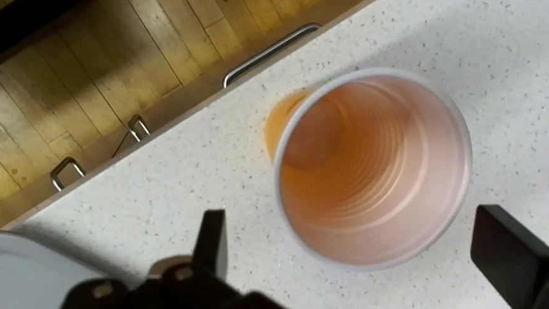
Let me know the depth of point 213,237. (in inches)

5.3

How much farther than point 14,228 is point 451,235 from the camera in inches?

2.7

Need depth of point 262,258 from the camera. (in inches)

12.9

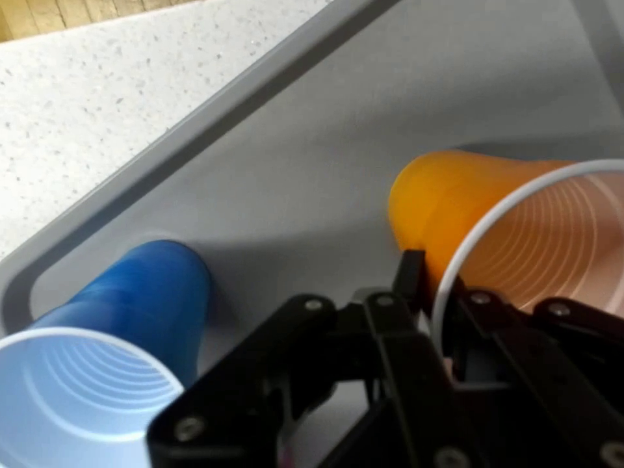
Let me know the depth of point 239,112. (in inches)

10.3

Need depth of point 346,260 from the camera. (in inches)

12.0

